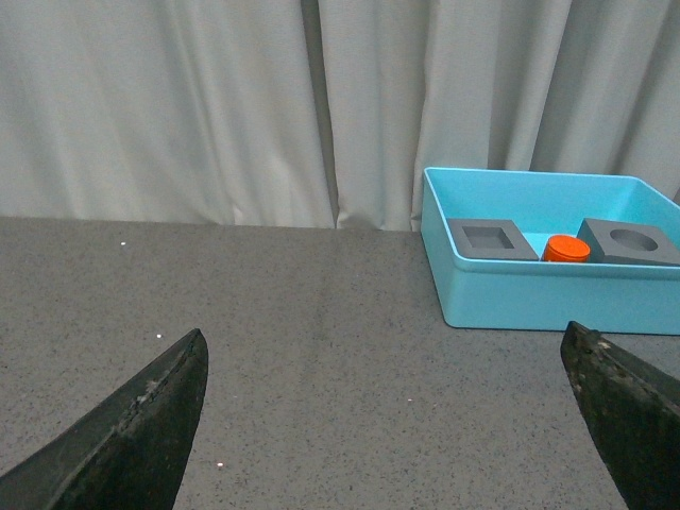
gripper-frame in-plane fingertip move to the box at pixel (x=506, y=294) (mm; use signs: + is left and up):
-169, -190
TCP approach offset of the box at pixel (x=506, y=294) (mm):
295
